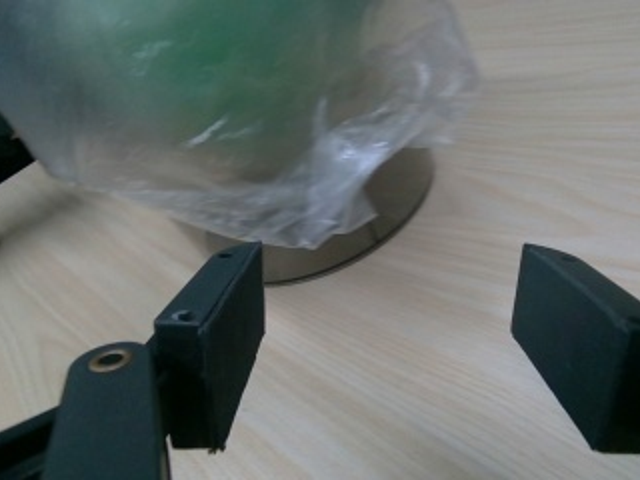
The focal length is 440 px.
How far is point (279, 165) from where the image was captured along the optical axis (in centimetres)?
14.5

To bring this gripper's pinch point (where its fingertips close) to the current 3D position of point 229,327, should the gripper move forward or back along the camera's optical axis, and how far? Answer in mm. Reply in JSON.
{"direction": "back", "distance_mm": 33}

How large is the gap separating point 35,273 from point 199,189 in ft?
0.781

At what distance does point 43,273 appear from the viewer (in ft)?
1.036

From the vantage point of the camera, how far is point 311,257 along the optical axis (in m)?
0.205

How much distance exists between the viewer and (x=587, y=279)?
0.258ft

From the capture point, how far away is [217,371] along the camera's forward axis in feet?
0.239

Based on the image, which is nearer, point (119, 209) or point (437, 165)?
point (437, 165)

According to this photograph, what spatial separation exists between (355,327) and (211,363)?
110 millimetres

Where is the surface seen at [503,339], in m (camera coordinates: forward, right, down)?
(0.146, 0.063, 0.034)

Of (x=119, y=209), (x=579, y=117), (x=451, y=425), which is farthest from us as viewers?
(x=119, y=209)

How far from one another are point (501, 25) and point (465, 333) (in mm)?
292

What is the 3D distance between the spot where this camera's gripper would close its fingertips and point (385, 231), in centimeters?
9.9

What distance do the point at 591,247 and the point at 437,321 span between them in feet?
0.215

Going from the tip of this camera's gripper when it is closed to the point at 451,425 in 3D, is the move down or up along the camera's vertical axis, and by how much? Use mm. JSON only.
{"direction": "down", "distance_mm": 51}

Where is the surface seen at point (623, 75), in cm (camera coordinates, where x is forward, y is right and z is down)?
(23.0, 16.9, -9.2)

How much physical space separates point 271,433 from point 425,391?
0.185 feet

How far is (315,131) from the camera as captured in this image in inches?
5.62

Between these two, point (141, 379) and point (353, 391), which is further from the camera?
point (353, 391)

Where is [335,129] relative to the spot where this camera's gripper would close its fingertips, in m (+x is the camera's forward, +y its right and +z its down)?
(0.033, -0.011, -0.043)

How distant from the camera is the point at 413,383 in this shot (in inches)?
5.80

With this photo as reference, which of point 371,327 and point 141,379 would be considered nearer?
point 141,379

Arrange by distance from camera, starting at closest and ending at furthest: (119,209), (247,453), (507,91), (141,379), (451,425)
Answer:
(141,379) < (451,425) < (247,453) < (507,91) < (119,209)

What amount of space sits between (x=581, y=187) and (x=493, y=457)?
124 mm

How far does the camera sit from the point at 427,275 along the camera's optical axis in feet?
0.591

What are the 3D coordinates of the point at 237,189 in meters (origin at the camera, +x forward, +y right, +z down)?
(0.149, -0.028, -0.017)

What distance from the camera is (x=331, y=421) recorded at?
0.149 metres
